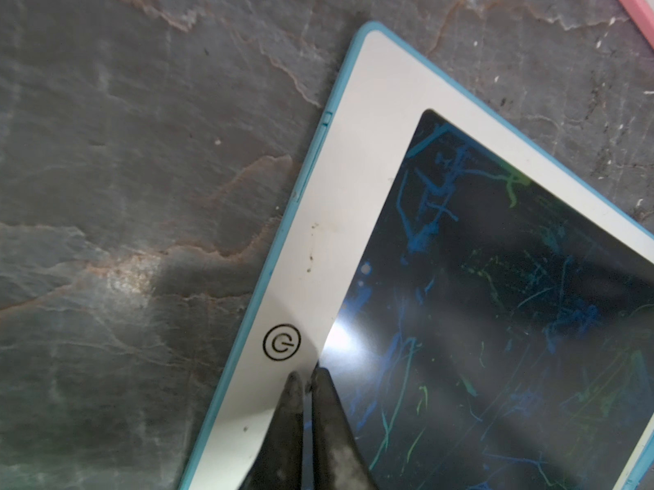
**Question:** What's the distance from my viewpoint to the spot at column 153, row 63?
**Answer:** around 67 mm

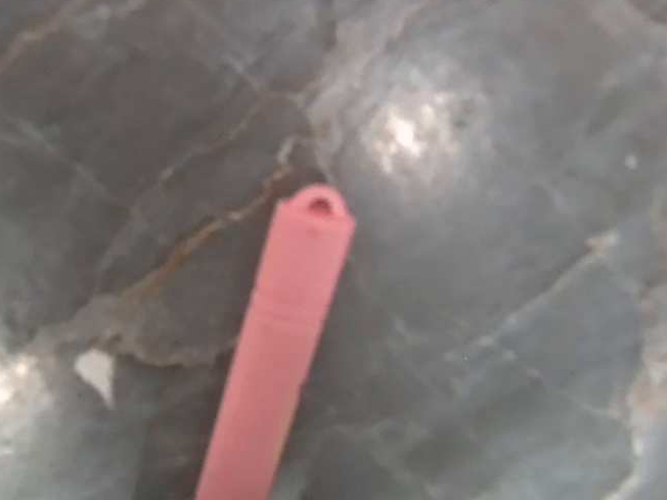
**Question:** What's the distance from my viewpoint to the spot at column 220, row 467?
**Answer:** around 89 mm

